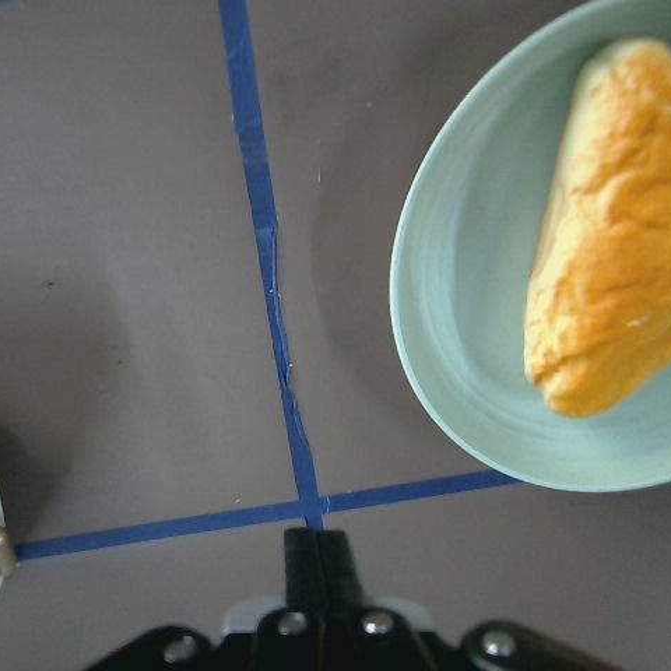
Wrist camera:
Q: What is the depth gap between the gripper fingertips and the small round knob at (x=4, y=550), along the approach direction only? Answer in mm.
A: 93 millimeters
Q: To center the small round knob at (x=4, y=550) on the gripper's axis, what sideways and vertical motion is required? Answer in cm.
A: left by 11.6 centimeters / down by 3.8 centimeters
